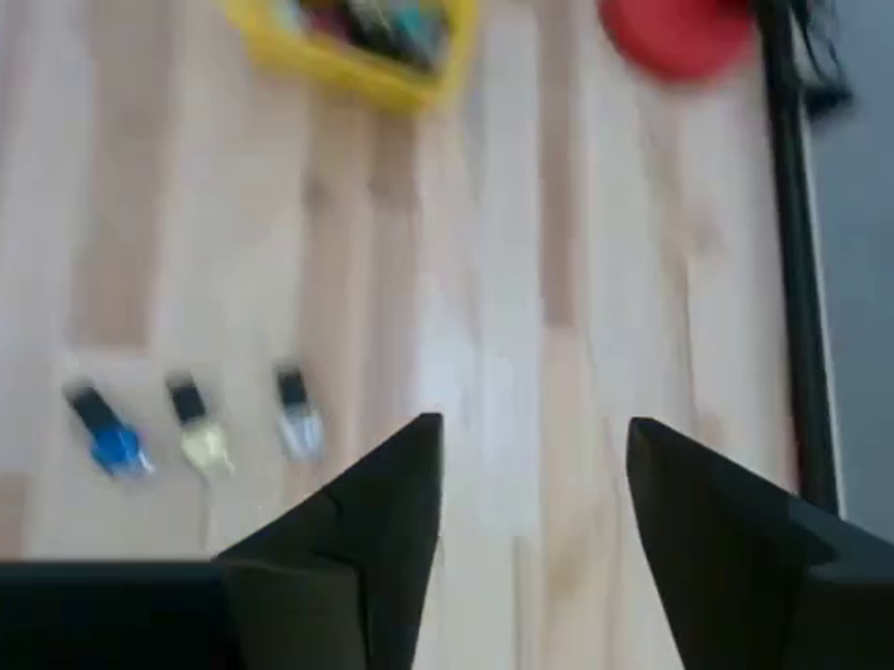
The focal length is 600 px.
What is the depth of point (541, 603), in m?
0.421
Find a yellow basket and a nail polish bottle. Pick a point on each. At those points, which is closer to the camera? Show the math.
Yellow basket: pixel (289, 49), depth ≈ 39.3 cm
Nail polish bottle: pixel (116, 449), depth ≈ 35.2 cm
Depths: 35.2 < 39.3
Closer: nail polish bottle
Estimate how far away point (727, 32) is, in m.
0.533
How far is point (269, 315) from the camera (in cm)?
40.6
